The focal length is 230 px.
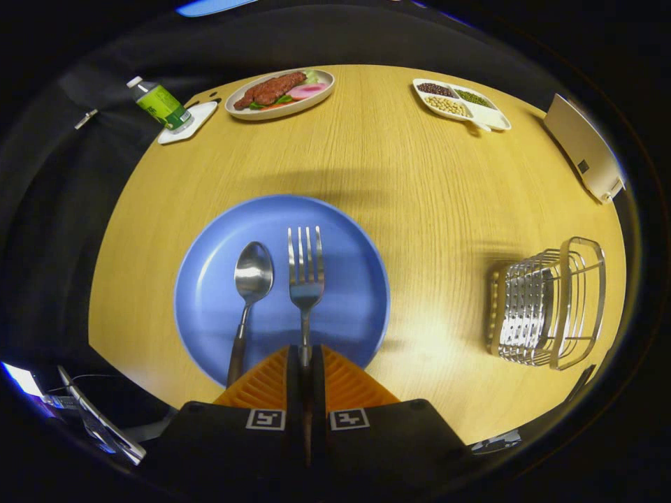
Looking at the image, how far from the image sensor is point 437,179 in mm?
224

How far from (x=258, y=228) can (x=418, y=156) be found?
0.207 meters

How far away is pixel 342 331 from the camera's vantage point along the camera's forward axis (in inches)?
7.17

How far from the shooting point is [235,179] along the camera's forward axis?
26.7 centimetres

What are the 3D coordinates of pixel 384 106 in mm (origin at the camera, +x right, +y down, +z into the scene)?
(84, -255, 280)

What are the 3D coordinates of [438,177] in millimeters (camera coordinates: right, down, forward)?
(116, -93, 225)

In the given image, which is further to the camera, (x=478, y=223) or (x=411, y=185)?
(x=411, y=185)

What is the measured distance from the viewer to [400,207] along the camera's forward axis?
22.2 cm

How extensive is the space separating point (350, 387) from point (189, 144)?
1.564 ft

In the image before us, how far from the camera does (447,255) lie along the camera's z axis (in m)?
0.199

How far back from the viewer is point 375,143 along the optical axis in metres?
0.254

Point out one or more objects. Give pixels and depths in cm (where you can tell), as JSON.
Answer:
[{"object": "dark handle", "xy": [237, 352], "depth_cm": 16.7}, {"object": "round blue plate", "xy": [205, 293], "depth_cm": 20.5}, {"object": "silver metal fork", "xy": [305, 279]}]

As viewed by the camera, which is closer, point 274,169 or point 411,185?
point 411,185

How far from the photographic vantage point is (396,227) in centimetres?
21.6

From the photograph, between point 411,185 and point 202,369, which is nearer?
point 202,369

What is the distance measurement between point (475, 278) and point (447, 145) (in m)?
0.187

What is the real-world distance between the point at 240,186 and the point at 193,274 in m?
0.139

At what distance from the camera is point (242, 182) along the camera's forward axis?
0.263 meters
